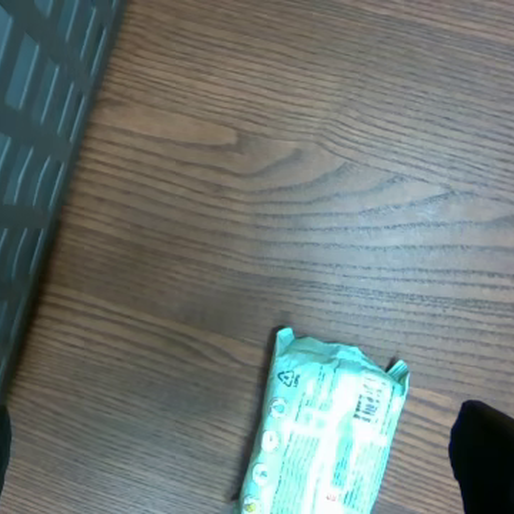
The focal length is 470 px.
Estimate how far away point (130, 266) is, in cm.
28.9
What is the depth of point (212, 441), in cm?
28.8
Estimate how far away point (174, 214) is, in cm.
28.6
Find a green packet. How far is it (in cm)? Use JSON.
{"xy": [333, 400], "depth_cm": 25.8}
